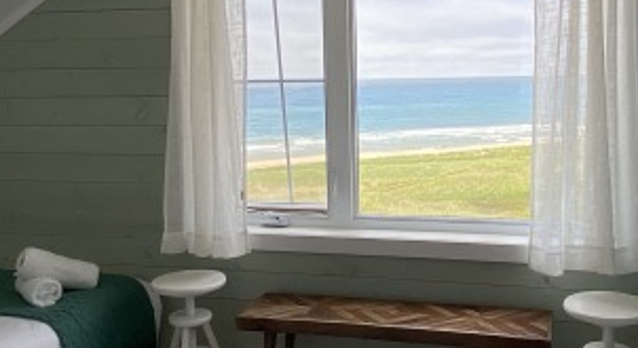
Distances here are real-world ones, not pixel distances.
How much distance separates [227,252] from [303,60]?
861 millimetres

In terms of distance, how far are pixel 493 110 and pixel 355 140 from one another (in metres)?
0.59

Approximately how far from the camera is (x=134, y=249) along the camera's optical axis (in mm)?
3292

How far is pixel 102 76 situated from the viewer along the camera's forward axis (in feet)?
10.5

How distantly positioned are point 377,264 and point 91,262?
133 cm

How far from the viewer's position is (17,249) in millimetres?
3510

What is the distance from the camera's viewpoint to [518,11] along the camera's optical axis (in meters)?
2.76

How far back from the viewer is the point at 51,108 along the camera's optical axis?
3306 millimetres

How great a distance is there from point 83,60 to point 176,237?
2.99 ft

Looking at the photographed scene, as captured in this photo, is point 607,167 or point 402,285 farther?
point 402,285

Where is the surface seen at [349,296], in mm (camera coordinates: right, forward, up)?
(131, 3003, -503)

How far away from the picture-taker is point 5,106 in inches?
133

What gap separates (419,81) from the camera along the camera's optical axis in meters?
2.95

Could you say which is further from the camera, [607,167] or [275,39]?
[275,39]

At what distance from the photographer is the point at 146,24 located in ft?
10.2

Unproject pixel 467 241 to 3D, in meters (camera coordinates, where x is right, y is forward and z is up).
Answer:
(0.59, 2.80, -0.26)

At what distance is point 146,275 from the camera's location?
10.8 feet

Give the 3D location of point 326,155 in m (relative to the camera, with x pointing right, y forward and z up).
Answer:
(0.04, 3.09, 0.08)

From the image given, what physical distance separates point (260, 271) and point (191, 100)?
79cm

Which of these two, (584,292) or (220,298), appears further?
(220,298)

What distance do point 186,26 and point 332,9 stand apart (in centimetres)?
60
